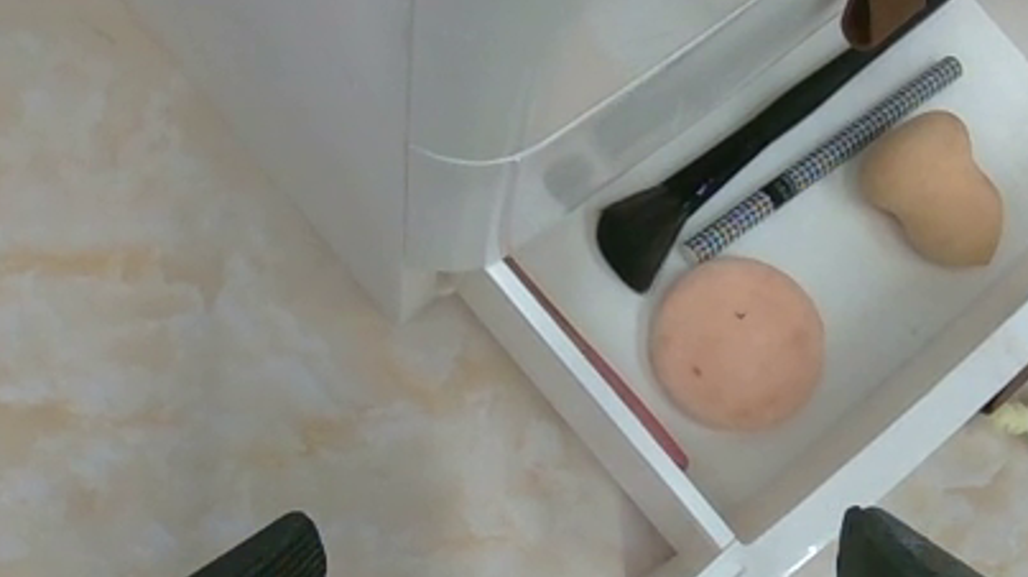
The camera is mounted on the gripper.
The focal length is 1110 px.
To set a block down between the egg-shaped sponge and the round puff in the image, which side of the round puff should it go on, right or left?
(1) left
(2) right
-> 2
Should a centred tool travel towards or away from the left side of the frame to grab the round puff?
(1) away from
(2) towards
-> 1
